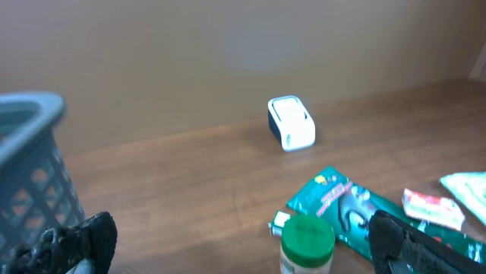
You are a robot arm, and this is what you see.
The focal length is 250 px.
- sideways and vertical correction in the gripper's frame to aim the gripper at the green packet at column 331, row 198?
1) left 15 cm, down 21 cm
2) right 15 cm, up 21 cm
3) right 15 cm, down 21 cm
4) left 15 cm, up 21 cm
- 3)
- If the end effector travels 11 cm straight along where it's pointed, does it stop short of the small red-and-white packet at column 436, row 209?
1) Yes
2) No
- 1)
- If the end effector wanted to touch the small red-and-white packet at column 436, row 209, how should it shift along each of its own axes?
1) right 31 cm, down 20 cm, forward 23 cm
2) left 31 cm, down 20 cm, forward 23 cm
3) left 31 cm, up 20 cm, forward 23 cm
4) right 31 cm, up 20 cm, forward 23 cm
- 1)
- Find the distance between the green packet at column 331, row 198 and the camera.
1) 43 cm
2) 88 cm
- 1)
